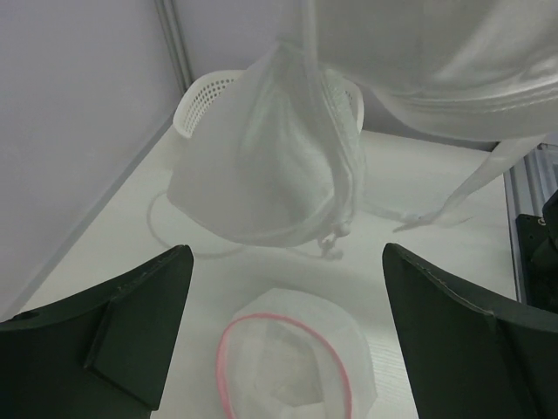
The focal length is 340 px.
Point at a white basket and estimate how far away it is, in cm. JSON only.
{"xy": [207, 86], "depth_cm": 74.7}
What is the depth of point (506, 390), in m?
0.065
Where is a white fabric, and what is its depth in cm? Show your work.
Pixel: (280, 371)
Edges: (218, 353), (369, 353)
Size in pixels = 369 - 218 = 151 px
Real size: about 19.7 cm
Distance from the camera = focal length * real size / size in pixels = 340 * 19.7 / 151 = 44.4 cm
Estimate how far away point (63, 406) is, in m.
0.070
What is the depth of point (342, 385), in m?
0.397
